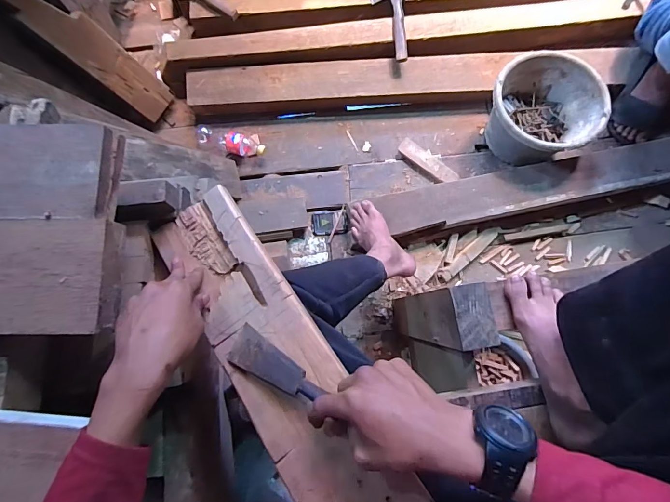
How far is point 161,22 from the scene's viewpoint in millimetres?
1107

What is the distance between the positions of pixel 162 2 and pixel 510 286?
1.275m

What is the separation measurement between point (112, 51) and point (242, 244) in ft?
2.523

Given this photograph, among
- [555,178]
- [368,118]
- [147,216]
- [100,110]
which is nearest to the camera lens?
[147,216]

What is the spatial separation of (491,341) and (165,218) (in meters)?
0.485

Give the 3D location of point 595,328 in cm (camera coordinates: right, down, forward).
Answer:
(29.3, 8.5, 43.3)

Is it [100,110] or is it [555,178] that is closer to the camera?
[100,110]

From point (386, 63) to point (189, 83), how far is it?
57.2 centimetres

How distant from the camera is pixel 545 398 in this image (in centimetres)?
53.8

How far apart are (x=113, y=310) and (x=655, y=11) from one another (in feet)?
4.491

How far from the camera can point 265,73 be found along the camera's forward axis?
104.5 cm

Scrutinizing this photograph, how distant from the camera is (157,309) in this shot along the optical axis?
38.0 centimetres

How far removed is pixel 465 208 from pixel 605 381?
0.646 metres

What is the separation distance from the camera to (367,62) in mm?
1073

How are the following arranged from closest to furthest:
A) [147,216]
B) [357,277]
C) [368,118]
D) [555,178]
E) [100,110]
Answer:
1. [147,216]
2. [357,277]
3. [100,110]
4. [555,178]
5. [368,118]

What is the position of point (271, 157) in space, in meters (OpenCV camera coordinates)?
(-0.188, -0.282, 1.103)

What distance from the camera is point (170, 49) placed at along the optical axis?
0.986 metres

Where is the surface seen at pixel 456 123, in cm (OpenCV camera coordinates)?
(37.9, -40.0, 114.6)

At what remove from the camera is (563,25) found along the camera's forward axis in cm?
110.2

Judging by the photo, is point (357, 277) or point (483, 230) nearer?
point (357, 277)

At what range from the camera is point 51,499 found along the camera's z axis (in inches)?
12.59

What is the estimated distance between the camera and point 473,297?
55.1 cm
